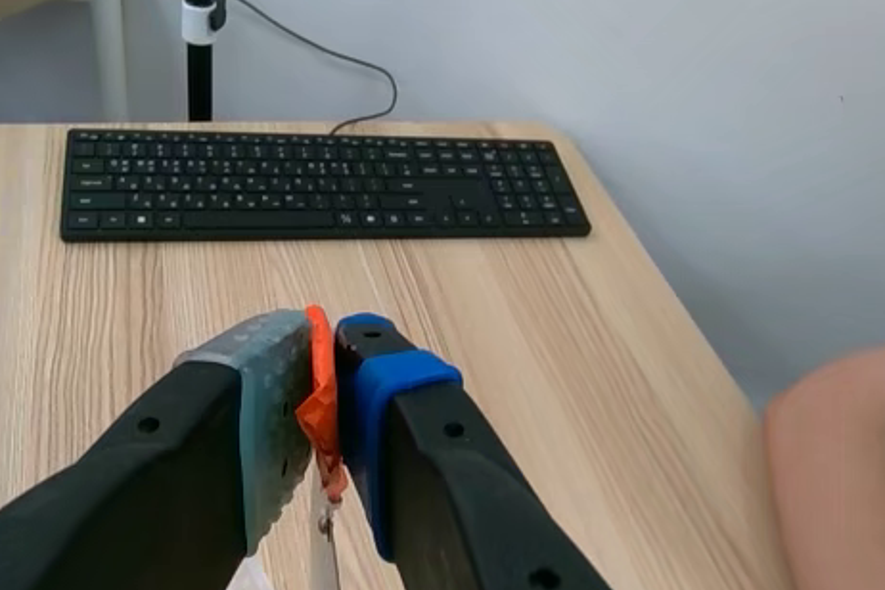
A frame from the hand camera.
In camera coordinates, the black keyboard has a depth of 22.2 in.
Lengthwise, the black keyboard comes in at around 16.3 in.
